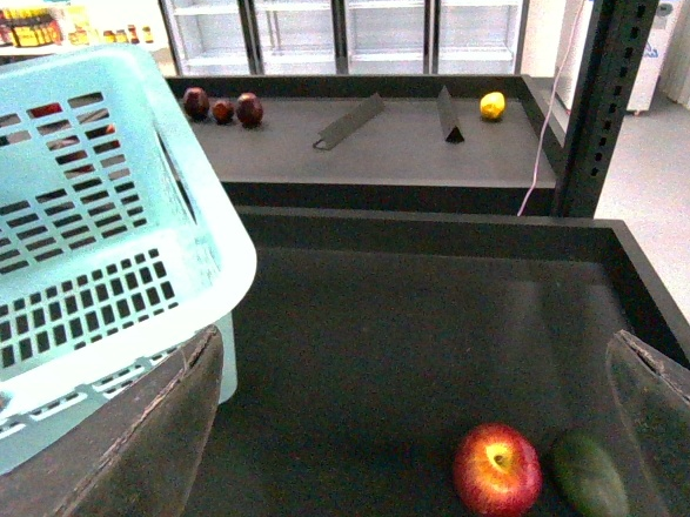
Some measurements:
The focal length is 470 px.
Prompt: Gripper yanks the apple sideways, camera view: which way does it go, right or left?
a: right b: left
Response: b

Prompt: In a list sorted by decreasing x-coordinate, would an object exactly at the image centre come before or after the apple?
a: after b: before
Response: a

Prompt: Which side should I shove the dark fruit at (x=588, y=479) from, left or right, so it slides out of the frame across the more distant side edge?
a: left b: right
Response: b

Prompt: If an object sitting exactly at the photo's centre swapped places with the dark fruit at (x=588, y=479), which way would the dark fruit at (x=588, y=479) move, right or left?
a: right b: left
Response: b

